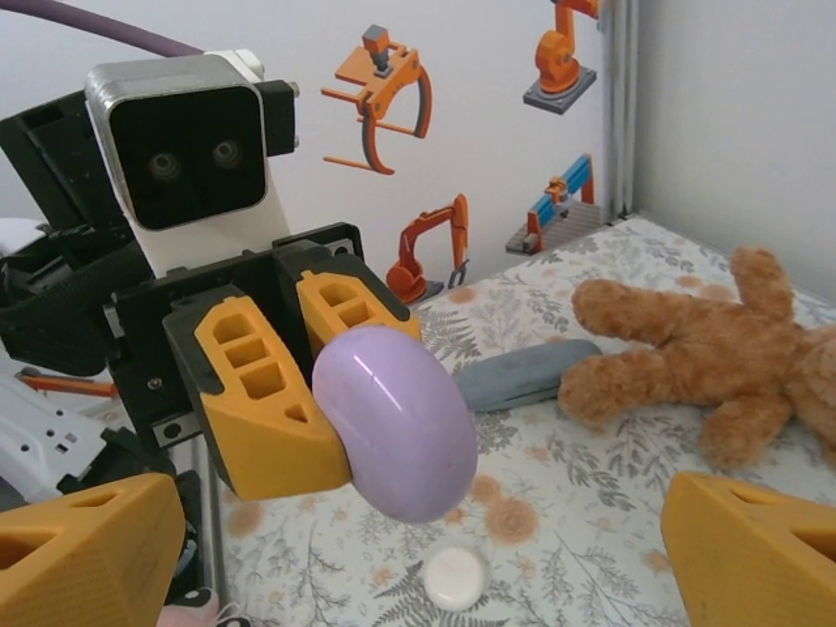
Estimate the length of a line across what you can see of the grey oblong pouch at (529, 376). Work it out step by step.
Real size ≈ 6.1 cm
Opposite edges: (523, 349), (536, 402)
Size in pixels = √((536 − 523)² + (402 − 349)²) = 55 px
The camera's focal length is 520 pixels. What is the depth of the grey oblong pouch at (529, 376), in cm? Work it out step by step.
Depth = focal length × real size ÷ size in pixels = 520 × 6.1 ÷ 55 = 57.7 cm
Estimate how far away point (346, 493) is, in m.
0.519
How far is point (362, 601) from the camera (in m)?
0.428
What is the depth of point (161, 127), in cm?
13.7
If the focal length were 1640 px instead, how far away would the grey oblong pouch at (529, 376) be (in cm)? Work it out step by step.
Depth = focal length × real size ÷ size in pixels = 1640 × 6.1 ÷ 55 = 181.9 cm
